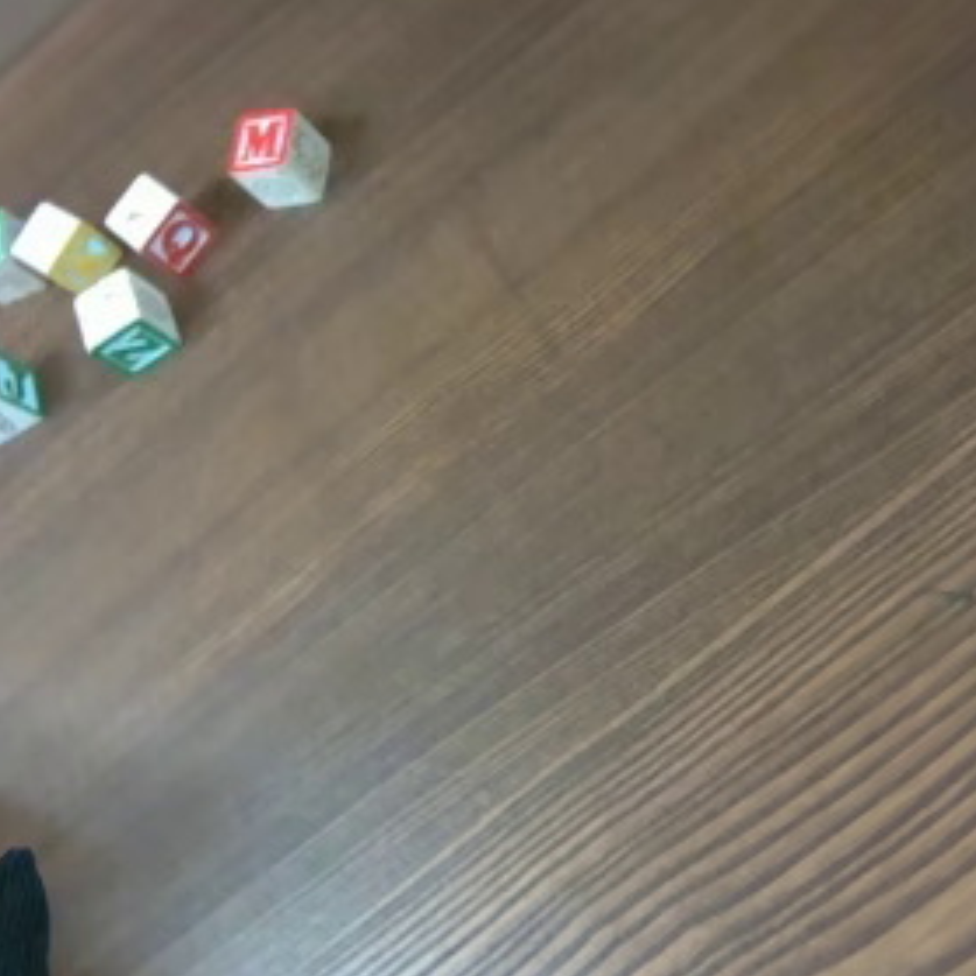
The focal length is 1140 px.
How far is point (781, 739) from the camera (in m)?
0.37
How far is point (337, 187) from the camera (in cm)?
50.7
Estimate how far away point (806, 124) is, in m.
0.44
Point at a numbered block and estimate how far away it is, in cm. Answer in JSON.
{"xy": [281, 152], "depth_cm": 48.5}
